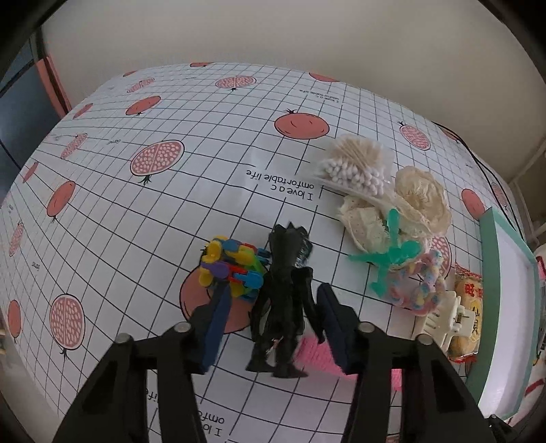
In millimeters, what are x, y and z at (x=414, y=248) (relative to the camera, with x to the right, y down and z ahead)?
(110, 11, 135)

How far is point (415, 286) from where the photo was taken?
134 mm

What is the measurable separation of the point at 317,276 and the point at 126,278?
16.2 centimetres

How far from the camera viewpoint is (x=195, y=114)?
0.247m

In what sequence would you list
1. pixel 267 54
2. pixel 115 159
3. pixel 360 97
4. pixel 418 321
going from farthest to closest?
pixel 267 54
pixel 360 97
pixel 115 159
pixel 418 321

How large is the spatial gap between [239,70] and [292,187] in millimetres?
331

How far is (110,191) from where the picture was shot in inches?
7.33

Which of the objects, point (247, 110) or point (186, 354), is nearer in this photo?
point (186, 354)

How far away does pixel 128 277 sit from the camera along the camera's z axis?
0.147 metres

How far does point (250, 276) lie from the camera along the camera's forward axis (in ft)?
0.386

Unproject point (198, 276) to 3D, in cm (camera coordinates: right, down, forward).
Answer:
(-5.7, 3.2, 15.3)

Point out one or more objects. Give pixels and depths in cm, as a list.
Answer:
- pink hair roller [314,354]: 11.6 cm

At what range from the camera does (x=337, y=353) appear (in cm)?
6.9

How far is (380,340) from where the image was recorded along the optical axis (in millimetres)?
64

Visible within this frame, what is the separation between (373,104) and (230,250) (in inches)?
14.10

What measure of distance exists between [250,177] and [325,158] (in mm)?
74

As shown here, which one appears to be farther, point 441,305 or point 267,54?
point 267,54

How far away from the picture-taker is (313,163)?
209 mm
